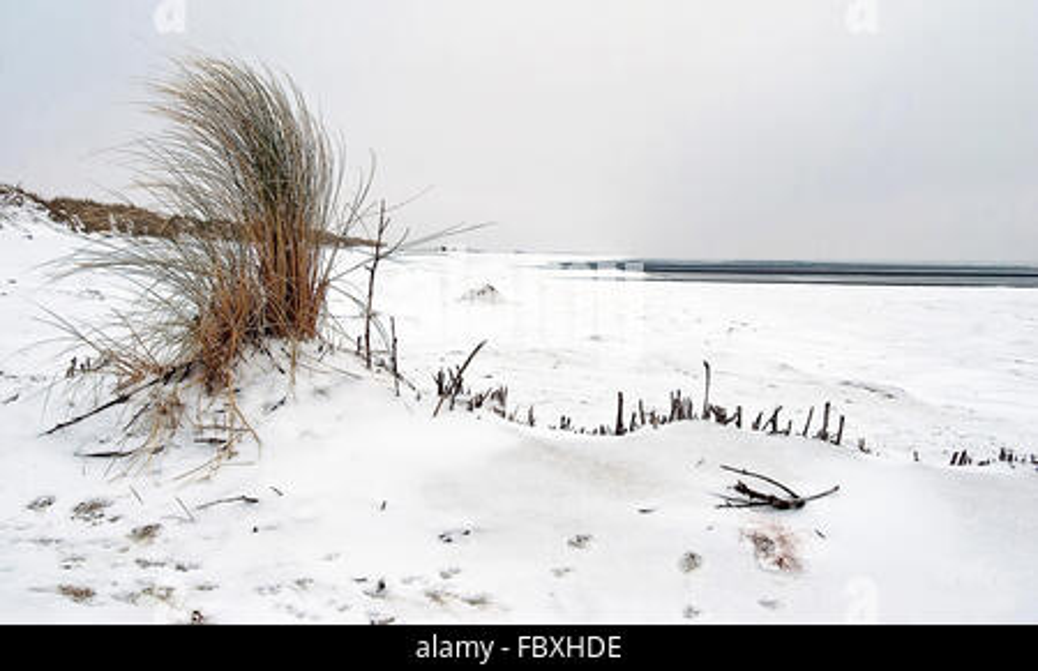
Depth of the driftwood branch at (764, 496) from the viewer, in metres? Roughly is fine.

2.86 m

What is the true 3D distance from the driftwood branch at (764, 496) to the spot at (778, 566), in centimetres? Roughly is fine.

34 cm

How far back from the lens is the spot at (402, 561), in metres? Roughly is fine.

2.59 m

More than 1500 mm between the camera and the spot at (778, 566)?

Yes

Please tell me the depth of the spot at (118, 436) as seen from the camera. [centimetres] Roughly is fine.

341 cm

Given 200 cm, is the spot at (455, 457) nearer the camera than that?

No

